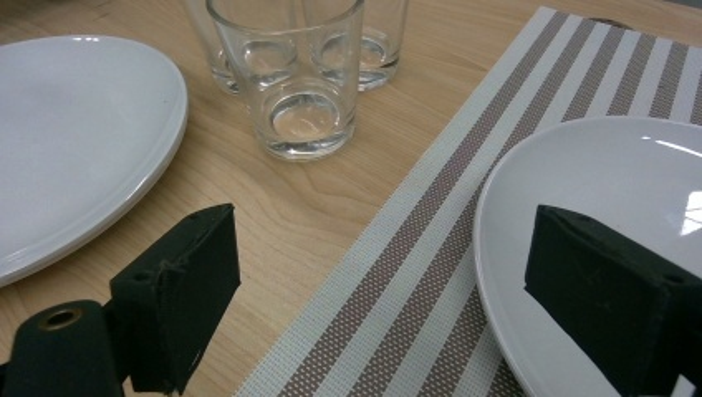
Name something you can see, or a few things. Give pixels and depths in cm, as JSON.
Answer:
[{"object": "placemat", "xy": [573, 68], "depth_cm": 26.6}]

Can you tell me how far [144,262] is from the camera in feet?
0.222

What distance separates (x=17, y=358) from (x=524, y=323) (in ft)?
0.510

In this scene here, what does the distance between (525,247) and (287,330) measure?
0.118 metres

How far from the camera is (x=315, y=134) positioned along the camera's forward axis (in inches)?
8.00

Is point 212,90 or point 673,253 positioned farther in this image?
point 212,90

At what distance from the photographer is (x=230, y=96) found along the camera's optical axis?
0.831 ft

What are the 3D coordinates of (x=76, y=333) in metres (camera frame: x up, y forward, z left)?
(-0.021, 0.055, 0.042)

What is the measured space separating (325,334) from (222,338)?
0.045 metres

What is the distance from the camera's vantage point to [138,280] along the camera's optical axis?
63 millimetres

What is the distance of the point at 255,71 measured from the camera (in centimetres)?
16.7

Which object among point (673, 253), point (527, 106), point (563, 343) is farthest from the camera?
point (527, 106)

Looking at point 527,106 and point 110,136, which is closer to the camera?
point 110,136

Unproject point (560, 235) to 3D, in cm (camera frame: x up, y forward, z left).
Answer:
(-0.9, 8.4, -4.9)

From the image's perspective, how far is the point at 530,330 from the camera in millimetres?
146

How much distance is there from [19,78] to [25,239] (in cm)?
14.1

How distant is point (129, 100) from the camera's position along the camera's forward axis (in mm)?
239

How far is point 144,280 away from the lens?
63 mm
